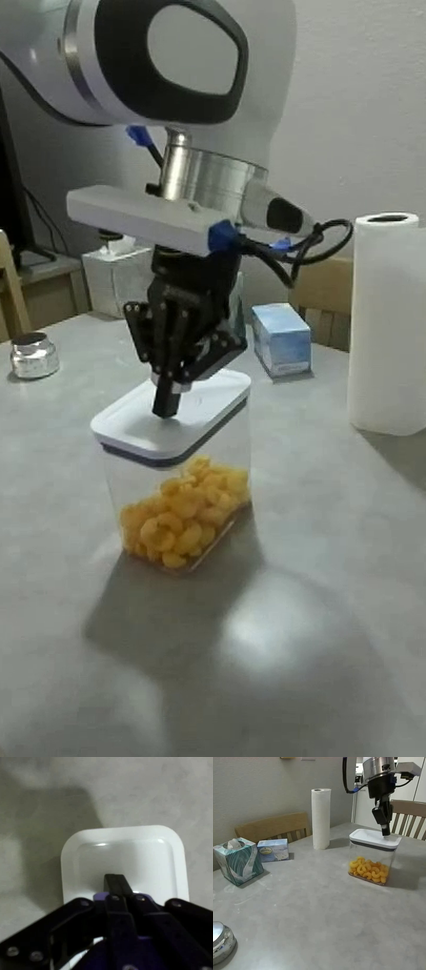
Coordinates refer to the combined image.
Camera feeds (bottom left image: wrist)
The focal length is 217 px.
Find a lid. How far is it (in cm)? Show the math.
Position in the image: (154, 860)
Endpoints: (61, 870), (186, 863)
Apparent size = √((186 - 61)² + (870 - 863)²) = 125 px
Real size ≈ 10.7 cm
Distance = focal length × real size / apparent size = 217 × 10.7 / 125 = 18.6 cm
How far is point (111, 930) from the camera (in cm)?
9.2
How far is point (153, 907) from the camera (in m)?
0.119
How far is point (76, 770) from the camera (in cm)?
33.6
